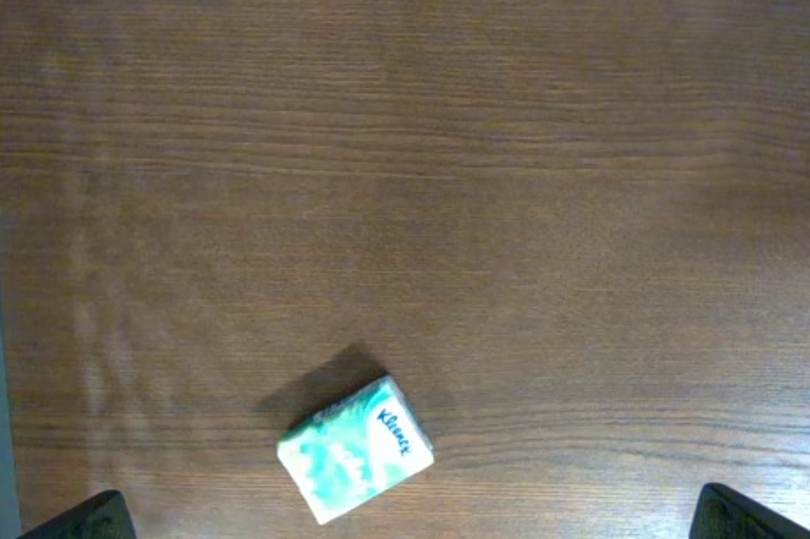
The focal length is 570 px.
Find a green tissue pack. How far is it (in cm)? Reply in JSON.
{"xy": [358, 448], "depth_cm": 31.1}
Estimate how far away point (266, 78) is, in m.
0.317
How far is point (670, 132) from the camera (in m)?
0.317
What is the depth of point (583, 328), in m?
0.331
